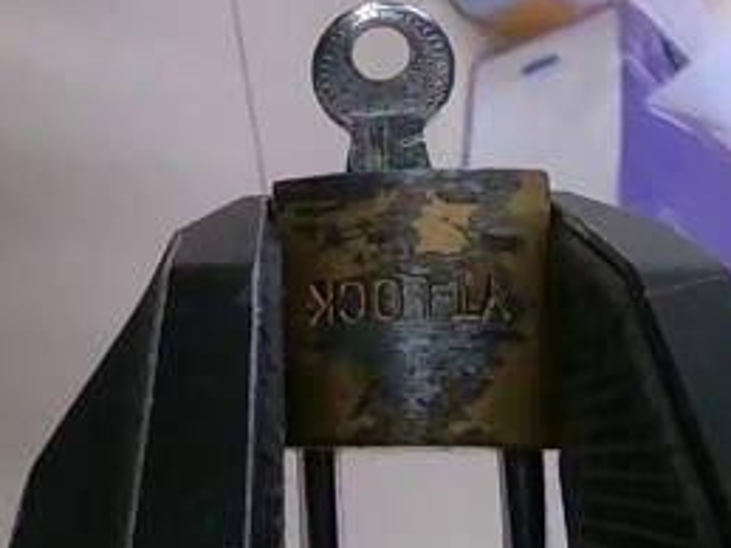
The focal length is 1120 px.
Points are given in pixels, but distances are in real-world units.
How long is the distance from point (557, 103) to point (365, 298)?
1.105 feet

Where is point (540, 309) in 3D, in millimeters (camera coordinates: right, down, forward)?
(14, 3, 94)

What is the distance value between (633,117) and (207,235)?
0.346 meters

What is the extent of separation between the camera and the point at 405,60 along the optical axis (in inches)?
4.33

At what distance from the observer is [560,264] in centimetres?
9.2

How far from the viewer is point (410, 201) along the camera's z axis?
94mm

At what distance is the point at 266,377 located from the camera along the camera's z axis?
7.2 centimetres

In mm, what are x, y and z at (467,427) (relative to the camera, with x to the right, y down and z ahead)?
(8, 12, 92)

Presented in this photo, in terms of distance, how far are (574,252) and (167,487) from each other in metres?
0.038

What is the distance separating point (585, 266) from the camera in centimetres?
8.5

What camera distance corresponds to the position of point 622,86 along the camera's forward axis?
413 mm

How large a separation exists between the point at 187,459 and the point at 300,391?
0.094 ft

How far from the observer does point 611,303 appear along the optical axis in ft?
0.260

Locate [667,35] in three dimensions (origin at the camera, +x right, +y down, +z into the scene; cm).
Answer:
(11.6, -9.3, 44.4)

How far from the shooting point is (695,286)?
0.079 meters

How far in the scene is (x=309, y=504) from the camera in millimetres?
104
